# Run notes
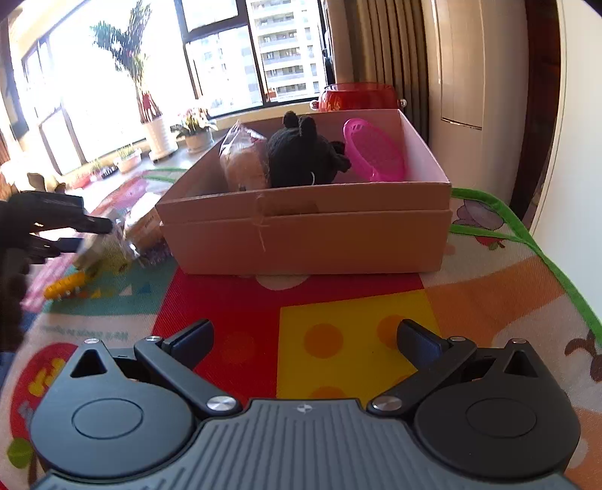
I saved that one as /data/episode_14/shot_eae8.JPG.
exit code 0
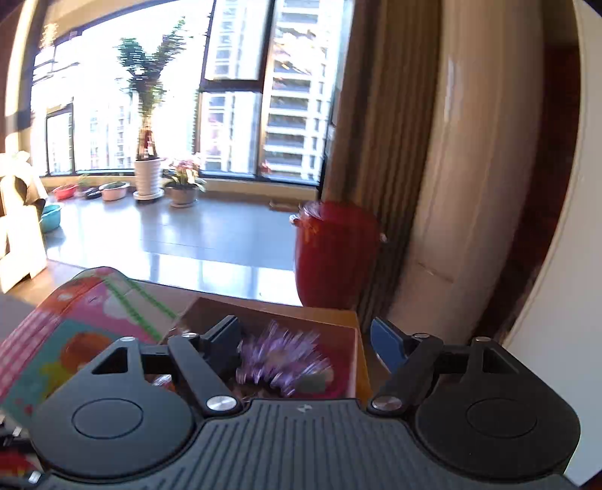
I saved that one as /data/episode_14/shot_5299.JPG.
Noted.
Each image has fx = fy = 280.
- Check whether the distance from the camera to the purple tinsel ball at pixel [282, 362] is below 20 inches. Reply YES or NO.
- YES
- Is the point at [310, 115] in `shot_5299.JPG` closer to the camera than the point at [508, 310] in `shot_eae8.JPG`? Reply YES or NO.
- NO
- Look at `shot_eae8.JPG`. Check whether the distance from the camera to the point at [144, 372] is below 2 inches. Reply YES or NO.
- NO
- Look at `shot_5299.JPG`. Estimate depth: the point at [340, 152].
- 36.0 inches
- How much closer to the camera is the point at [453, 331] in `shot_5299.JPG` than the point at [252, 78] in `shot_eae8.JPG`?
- 60.5 inches
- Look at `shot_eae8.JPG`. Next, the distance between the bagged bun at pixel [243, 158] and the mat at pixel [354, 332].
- 6.1 inches
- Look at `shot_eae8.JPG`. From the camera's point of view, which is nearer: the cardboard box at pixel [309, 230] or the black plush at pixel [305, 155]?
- the cardboard box
